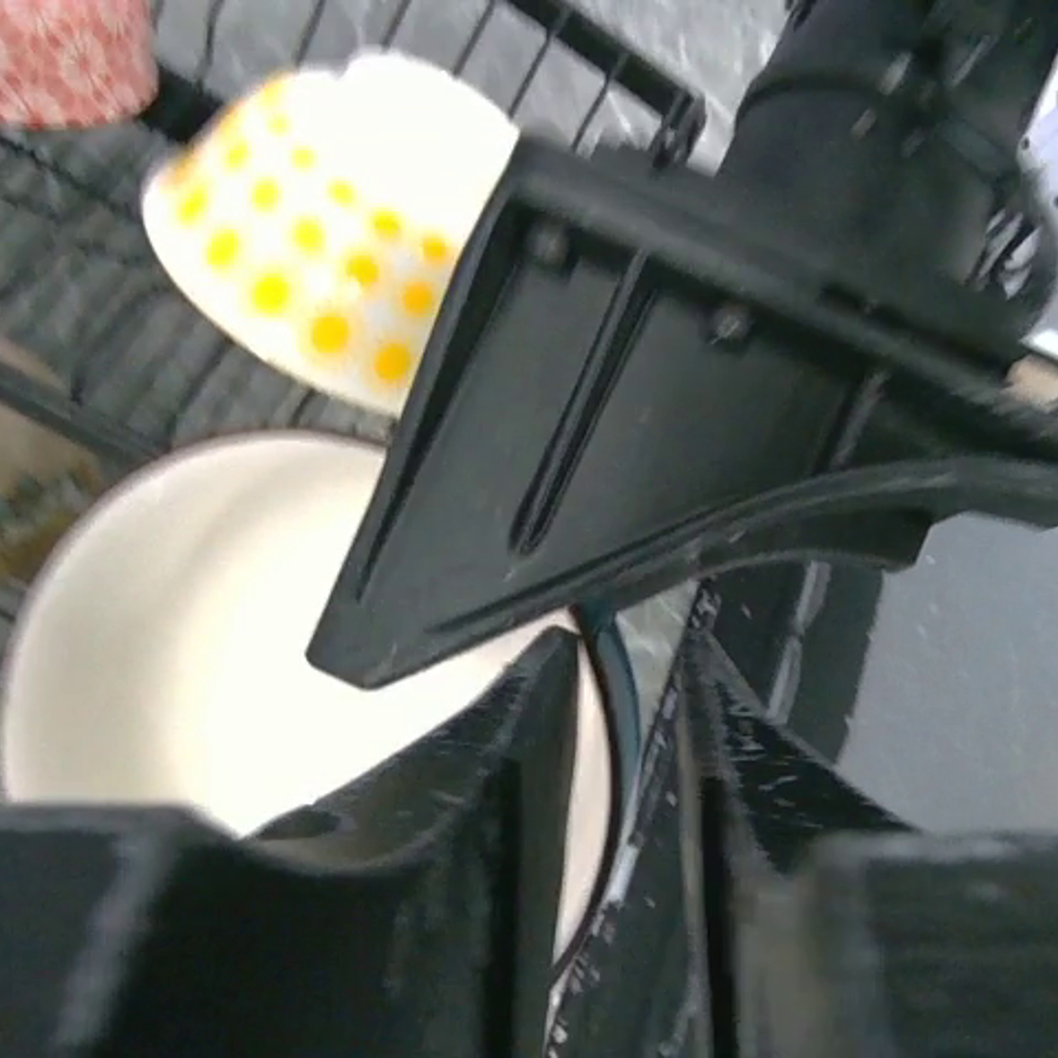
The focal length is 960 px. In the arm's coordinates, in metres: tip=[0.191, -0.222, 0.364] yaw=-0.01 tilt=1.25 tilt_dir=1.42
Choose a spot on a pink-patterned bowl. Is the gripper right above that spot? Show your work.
Pink-patterned bowl: pixel (42, 65)
Spot straight below the gripper: (370, 792)
Offset right in the image ≈ -0.123 m
Offset up in the image ≈ 0.147 m
Image right, in the arm's axes = (cos(yaw), sin(yaw)) = (cos(-0.01), sin(-0.01)) = (1.000, -0.010)
Image up, in the arm's axes = (-sin(yaw), cos(yaw)) = (0.010, 1.000)
Move = offset right × image right + offset up × image up = -0.123 × (1.000, -0.010) + 0.147 × (0.010, 1.000) = (-0.122, 0.148) m
New position = tip + move = (0.191, -0.222) + (-0.122, 0.148) = (0.069, -0.074) m
Distance to move = √((-0.122)² + 0.148²) = 0.192 m
Lined up (within 0.02 m)? 0.192 ≥ 0.02, so no
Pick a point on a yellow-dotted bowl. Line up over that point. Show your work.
Yellow-dotted bowl: pixel (316, 208)
Spot straight below the gripper: (370, 792)
Offset right in the image ≈ -0.057 m
Offset up in the image ≈ 0.110 m
Image right, in the arm's axes = (cos(yaw), sin(yaw)) = (cos(-0.01), sin(-0.01)) = (1.000, -0.010)
Image up, in the arm's axes = (-sin(yaw), cos(yaw)) = (0.010, 1.000)
Move = offset right × image right + offset up × image up = -0.057 × (1.000, -0.010) + 0.110 × (0.010, 1.000) = (-0.056, 0.111) m
New position = tip + move = (0.191, -0.222) + (-0.056, 0.111) = (0.135, -0.111) m
Distance to move = √((-0.056)² + 0.111²) = 0.124 m
Lined up to begin with (within 0.02 m)? 0.124 ≥ 0.02, so no
